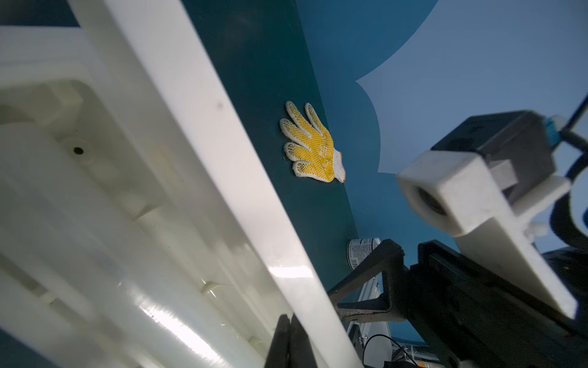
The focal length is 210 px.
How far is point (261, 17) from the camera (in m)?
0.340
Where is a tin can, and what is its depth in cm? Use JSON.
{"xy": [360, 247], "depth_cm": 46.2}
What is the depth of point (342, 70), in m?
0.481
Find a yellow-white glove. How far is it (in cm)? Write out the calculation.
Position in the image: (313, 154)
Endpoints: (289, 101), (325, 181)
Size in pixels = √((325 − 289)² + (181 − 101)²) = 88 px
Actual size ≈ 15.8 cm
Depth = focal length × actual size ÷ size in pixels = 210 × 15.8 ÷ 88 = 37.7 cm
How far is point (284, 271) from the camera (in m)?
0.067
